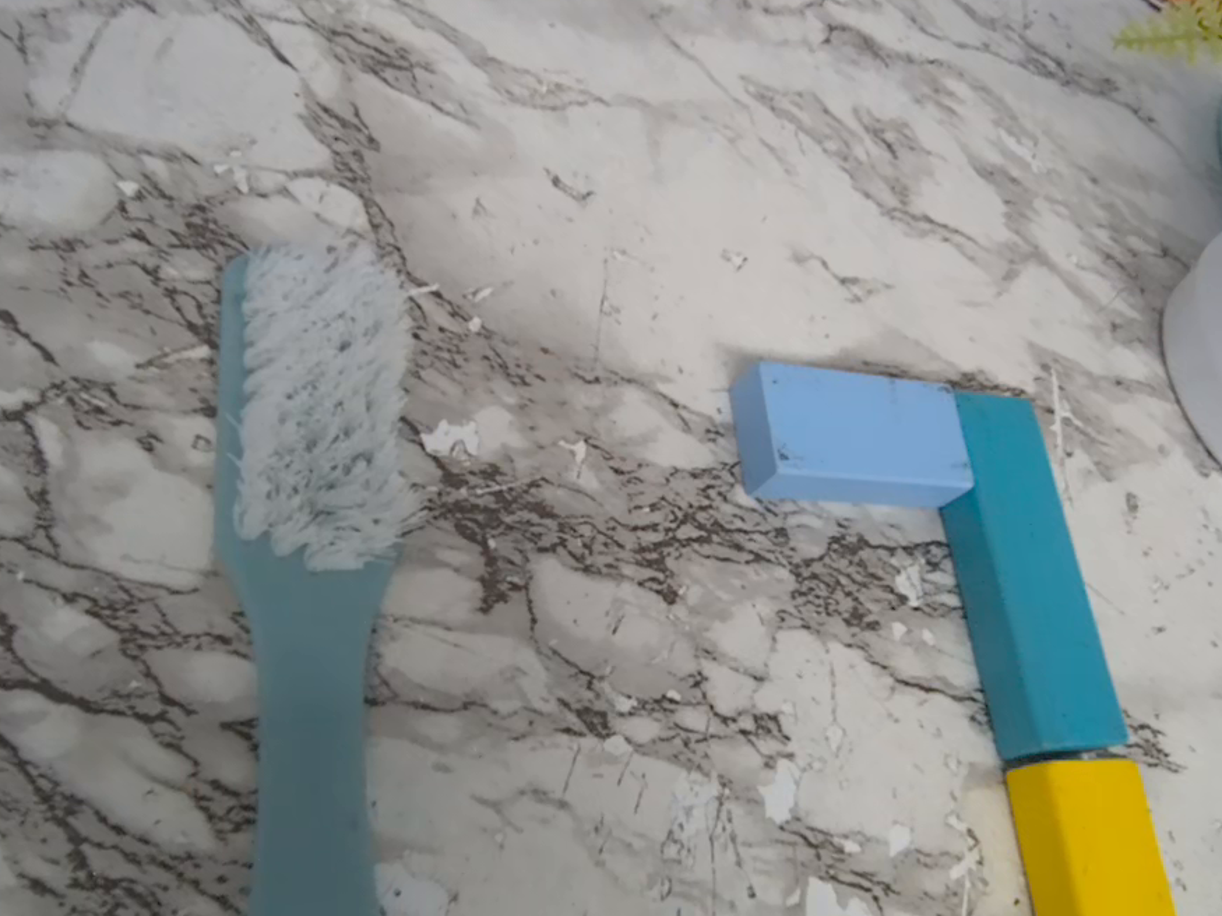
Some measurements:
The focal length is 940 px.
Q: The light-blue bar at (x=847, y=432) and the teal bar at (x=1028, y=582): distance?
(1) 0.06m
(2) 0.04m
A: (1)
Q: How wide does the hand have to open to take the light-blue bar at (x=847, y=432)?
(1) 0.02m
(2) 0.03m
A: (2)
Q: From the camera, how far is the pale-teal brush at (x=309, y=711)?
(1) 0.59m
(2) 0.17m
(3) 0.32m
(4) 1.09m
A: (2)
